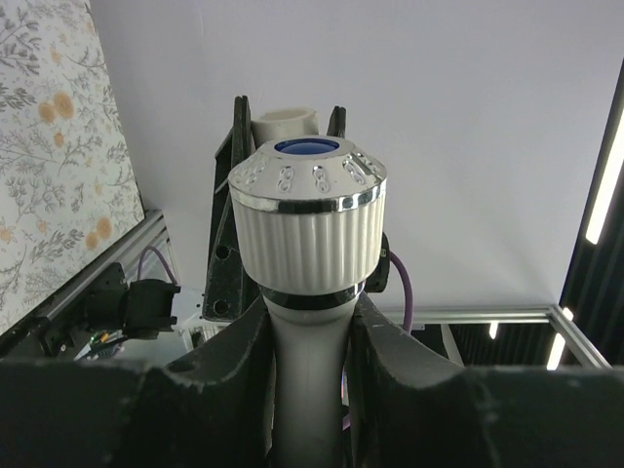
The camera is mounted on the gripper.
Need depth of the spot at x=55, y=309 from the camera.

20.9 inches.

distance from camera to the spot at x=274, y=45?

27.5 inches.

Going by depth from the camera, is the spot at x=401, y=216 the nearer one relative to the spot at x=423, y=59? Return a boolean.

False

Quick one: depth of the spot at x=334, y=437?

4.2 inches.

